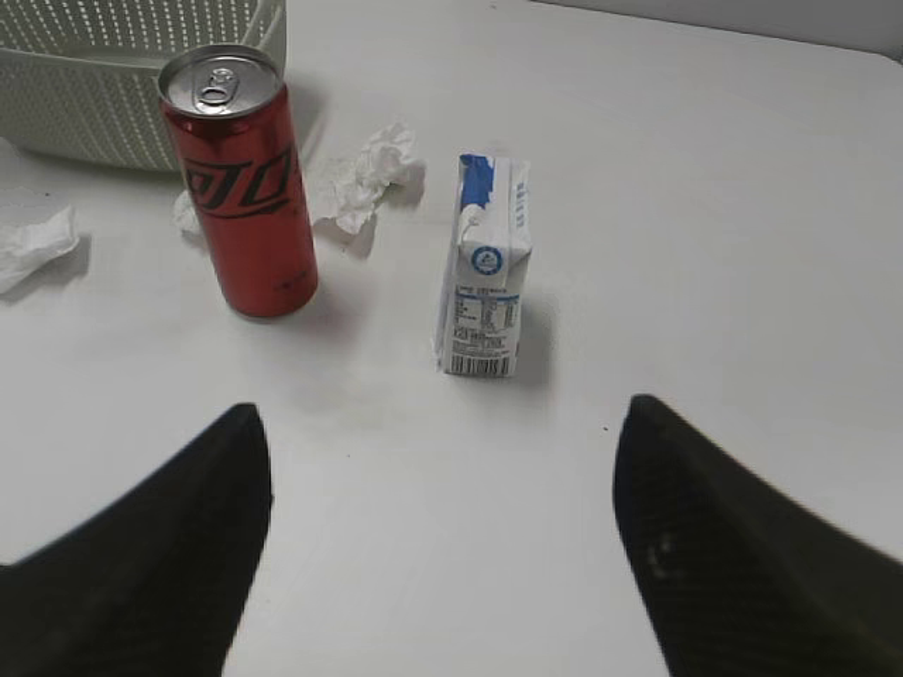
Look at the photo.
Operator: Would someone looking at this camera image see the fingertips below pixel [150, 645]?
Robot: No.
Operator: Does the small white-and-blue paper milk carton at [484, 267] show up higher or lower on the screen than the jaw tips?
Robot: Higher.
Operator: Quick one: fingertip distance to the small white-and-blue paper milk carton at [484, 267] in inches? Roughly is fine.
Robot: 8 inches.
